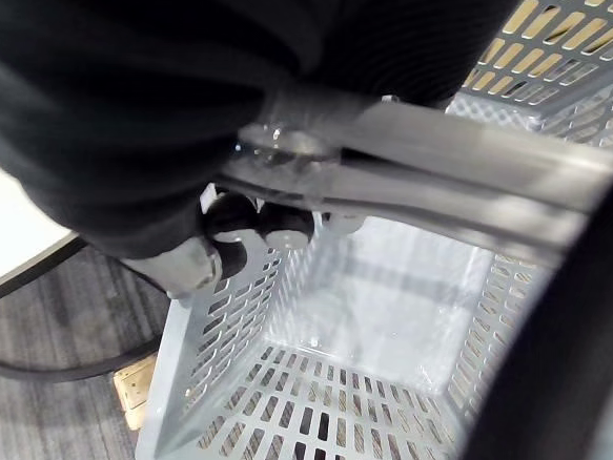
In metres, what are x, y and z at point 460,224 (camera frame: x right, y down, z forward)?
(0.031, -0.001, 0.067)

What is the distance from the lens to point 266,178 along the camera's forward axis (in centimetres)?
7.1

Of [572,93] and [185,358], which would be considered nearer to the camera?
[185,358]

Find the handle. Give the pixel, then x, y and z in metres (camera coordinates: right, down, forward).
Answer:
(454, 173), at (0.027, -0.010, 0.062)

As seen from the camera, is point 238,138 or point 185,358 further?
point 185,358

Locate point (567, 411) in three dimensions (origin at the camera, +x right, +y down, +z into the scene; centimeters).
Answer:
(5.0, 3.5, 6.2)

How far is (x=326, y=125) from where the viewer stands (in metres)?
0.066

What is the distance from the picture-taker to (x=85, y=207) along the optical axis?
5.9 centimetres

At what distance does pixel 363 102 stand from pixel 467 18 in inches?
0.89

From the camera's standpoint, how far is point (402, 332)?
0.347 m

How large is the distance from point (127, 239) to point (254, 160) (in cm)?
3.4

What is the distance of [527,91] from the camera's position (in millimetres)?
292

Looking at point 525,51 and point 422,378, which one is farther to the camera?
point 422,378

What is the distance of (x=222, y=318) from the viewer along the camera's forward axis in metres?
0.241

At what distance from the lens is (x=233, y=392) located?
0.247 meters

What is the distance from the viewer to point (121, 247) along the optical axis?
7.2cm

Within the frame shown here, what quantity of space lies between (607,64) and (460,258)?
0.615 feet

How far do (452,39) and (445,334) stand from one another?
339mm
